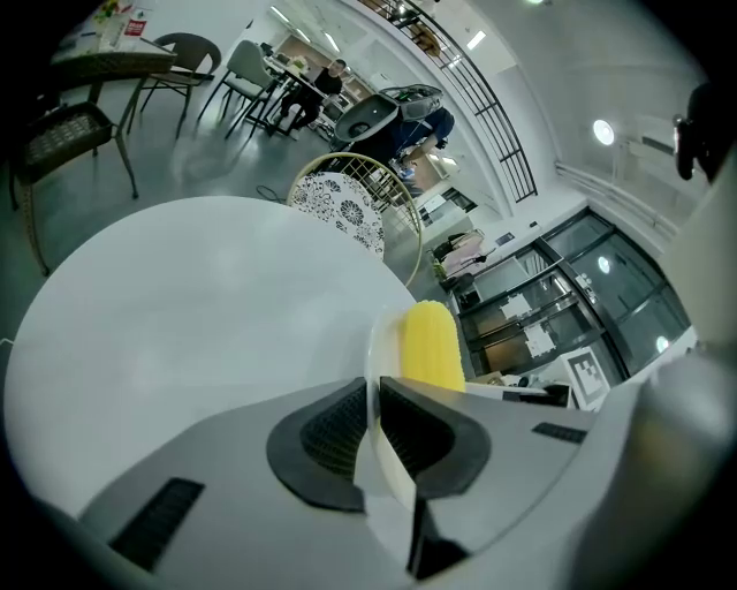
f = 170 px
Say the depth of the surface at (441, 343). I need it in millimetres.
~148 mm.
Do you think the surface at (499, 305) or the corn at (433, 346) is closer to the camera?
The corn at (433, 346).
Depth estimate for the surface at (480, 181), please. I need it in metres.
~3.667 m.
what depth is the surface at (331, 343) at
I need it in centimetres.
~15.5 cm.
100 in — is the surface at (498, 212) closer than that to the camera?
No.
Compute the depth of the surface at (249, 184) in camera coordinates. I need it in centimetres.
~104.7 cm.
